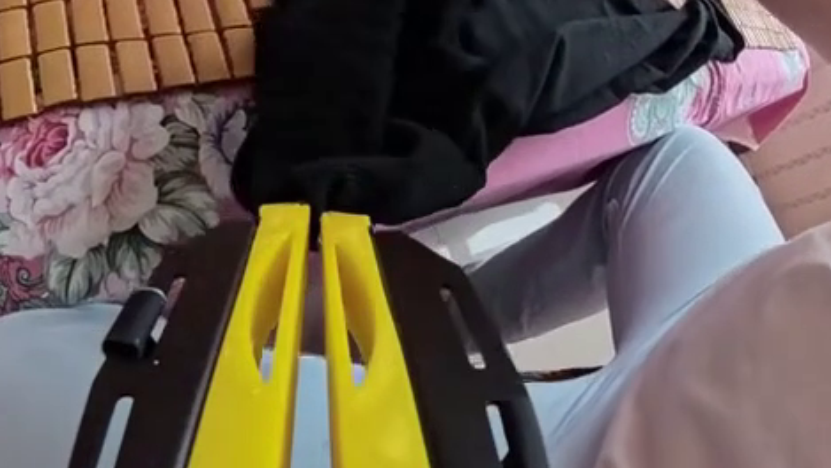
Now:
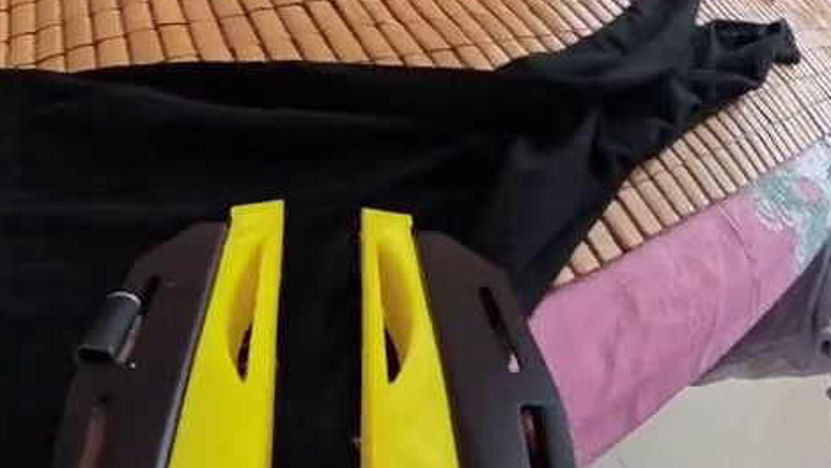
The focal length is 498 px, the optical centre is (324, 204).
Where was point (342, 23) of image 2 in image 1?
out of view
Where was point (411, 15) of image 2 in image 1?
out of view
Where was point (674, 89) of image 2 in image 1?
moved
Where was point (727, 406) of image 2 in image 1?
hidden
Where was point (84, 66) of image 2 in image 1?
out of view
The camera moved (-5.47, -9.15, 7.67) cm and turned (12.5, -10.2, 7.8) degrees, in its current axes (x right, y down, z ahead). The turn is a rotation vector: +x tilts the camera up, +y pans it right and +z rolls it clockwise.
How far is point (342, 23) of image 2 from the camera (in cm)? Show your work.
In image 1: out of view, so can't triangulate
Estimated depth ≈ 42.9 cm
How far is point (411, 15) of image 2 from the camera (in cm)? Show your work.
In image 1: out of view, so can't triangulate
Estimated depth ≈ 45.2 cm
